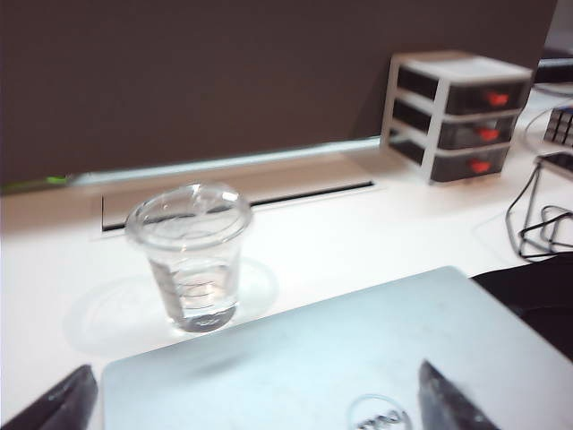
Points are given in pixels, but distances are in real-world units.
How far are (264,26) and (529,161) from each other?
48.0 centimetres

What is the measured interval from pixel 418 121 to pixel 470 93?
86 mm

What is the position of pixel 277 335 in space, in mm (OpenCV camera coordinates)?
(-13, 94, 319)

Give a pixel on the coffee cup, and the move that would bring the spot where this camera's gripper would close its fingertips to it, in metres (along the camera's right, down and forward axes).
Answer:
(191, 255), offset (-0.064, -0.010, 0.194)

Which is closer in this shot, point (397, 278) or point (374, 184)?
point (397, 278)

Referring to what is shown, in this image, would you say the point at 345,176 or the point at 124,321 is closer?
the point at 124,321

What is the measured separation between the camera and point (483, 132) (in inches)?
22.28

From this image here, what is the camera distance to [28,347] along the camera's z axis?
0.333m

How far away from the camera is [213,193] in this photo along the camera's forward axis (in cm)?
33.5

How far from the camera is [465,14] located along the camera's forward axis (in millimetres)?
631

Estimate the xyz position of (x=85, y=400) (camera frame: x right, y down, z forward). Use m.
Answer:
(-0.047, 0.041, 0.091)

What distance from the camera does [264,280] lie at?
409 mm

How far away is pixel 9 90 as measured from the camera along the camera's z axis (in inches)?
19.03

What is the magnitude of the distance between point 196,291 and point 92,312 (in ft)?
0.403

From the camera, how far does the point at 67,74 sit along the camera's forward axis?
1.627 ft

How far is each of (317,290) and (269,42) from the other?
35.2cm

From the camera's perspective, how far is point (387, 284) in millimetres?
374

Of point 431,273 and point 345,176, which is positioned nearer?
point 431,273
